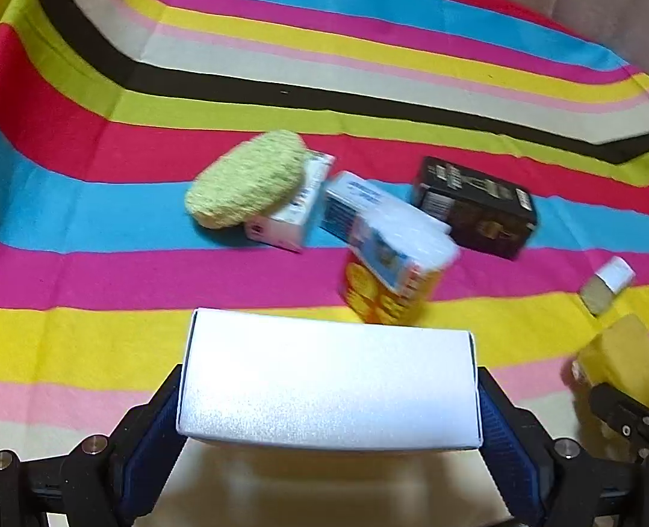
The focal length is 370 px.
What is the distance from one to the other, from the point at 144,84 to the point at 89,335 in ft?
0.799

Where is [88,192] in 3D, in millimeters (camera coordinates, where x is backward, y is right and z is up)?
(-224, -168, 51)

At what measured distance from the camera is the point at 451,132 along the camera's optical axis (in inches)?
13.80

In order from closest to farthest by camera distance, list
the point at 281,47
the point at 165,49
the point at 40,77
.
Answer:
the point at 40,77
the point at 165,49
the point at 281,47

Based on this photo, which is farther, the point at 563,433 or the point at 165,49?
the point at 165,49

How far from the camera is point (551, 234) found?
26.6 cm

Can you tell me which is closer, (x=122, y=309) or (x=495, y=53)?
(x=122, y=309)

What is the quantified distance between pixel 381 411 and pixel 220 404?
4.1 centimetres

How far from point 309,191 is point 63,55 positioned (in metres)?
0.239

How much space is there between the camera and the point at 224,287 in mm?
197

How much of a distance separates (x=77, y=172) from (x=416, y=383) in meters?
0.265

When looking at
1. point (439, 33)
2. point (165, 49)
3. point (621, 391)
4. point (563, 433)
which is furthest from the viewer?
point (439, 33)

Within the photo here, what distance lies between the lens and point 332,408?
0.090 meters

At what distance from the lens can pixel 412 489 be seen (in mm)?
140

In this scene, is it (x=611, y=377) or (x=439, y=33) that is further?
(x=439, y=33)

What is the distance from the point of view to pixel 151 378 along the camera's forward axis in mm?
158

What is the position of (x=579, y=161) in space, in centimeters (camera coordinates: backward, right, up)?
(-37.5, 32.0, 12.9)

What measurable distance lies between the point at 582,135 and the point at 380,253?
1.607ft

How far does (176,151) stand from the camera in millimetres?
263

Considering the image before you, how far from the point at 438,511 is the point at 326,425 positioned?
0.097m

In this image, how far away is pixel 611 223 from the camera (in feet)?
0.980

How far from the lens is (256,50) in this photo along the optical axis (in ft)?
1.193

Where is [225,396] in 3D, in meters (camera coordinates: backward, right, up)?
(-0.088, -0.025, -0.034)
